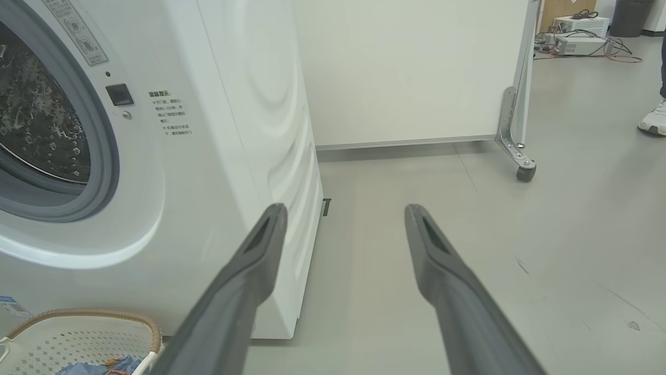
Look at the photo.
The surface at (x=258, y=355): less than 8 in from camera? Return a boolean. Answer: False
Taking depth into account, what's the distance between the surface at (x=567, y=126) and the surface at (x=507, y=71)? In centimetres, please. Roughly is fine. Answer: Approximately 49 cm.
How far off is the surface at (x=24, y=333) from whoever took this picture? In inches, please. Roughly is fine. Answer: 18 in.
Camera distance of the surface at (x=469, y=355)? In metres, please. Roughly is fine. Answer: I'd estimate 0.06 m.
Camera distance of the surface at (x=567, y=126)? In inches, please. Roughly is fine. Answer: Approximately 44 in.
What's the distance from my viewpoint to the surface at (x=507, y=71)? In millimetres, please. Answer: That's 856 mm.
